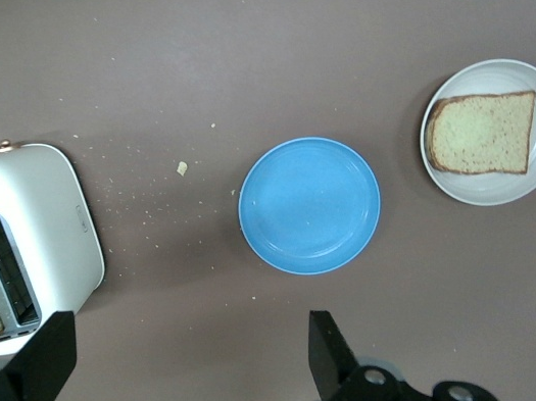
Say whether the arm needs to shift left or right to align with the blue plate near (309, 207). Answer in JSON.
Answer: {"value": "right"}
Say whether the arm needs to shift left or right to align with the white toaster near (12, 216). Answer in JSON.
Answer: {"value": "left"}
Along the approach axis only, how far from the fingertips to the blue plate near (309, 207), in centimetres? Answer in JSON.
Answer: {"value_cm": 41.0}
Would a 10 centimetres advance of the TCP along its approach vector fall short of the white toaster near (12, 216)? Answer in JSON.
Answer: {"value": true}
